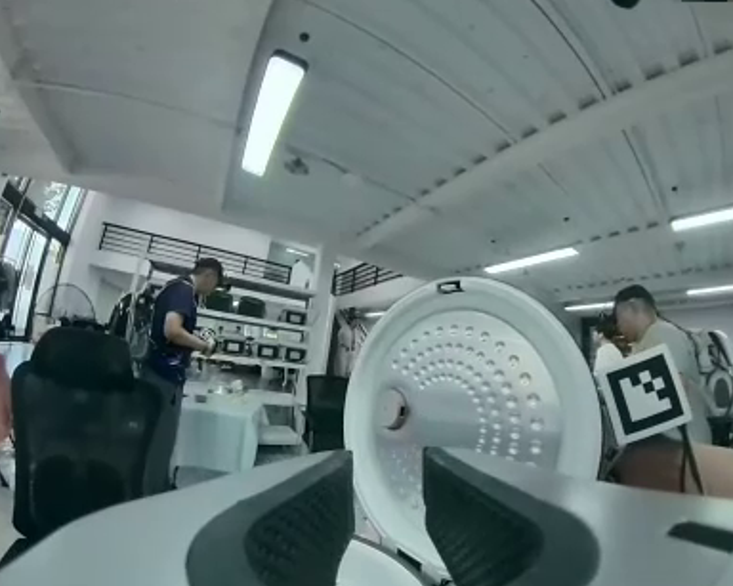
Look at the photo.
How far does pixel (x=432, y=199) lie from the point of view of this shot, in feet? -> 9.1 ft
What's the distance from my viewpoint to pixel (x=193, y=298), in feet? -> 5.3 ft
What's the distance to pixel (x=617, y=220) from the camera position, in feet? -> 8.1 ft
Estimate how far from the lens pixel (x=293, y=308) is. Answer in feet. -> 10.6 ft
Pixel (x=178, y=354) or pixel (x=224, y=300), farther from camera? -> pixel (x=224, y=300)
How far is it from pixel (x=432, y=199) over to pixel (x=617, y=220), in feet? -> 6.9 ft
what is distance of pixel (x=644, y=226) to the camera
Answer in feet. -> 7.9 ft
